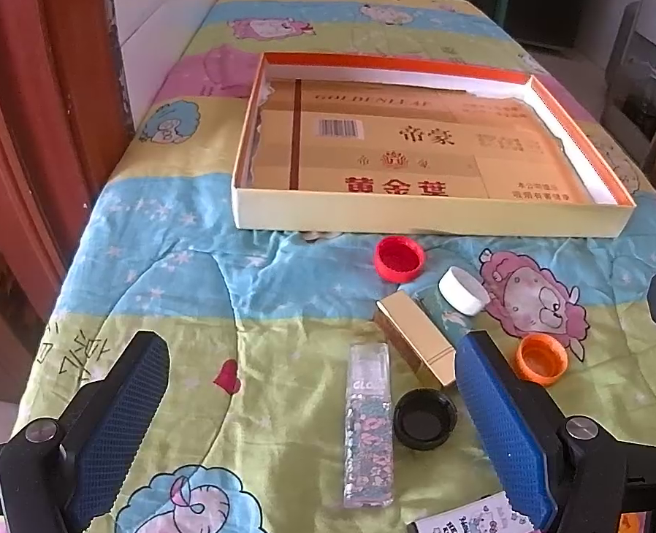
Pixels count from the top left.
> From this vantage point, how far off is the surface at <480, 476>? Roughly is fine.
Around 19 centimetres.
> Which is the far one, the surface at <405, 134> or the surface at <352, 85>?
The surface at <352, 85>.
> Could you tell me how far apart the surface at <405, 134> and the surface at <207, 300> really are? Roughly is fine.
Around 22 centimetres.
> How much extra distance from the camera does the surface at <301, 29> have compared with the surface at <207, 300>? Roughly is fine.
Around 31 centimetres.
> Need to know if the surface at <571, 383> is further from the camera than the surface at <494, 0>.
No.
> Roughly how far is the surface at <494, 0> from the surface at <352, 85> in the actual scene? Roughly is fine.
Around 109 centimetres.
